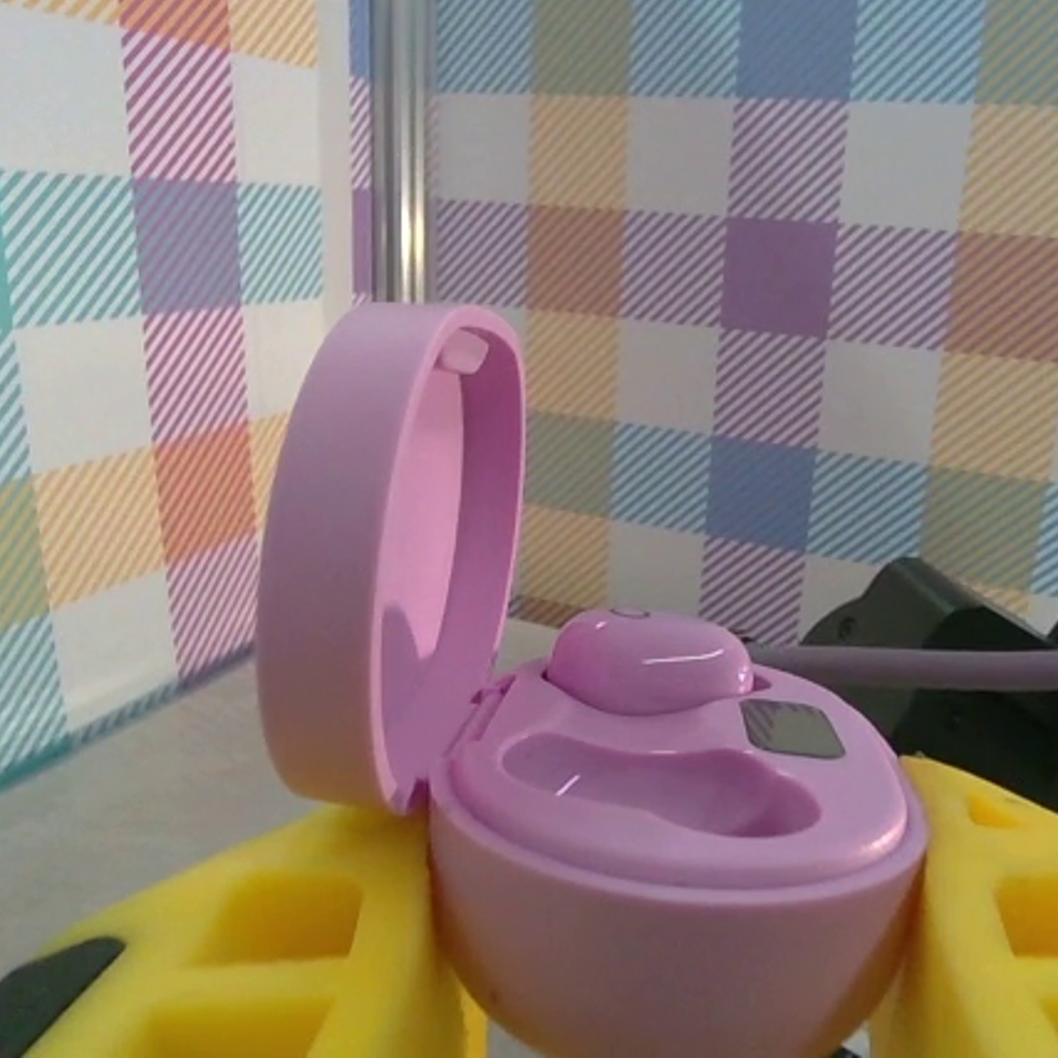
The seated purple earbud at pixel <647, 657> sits 8.8 cm from the camera.
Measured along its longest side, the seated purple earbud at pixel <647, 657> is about 1.9 cm.
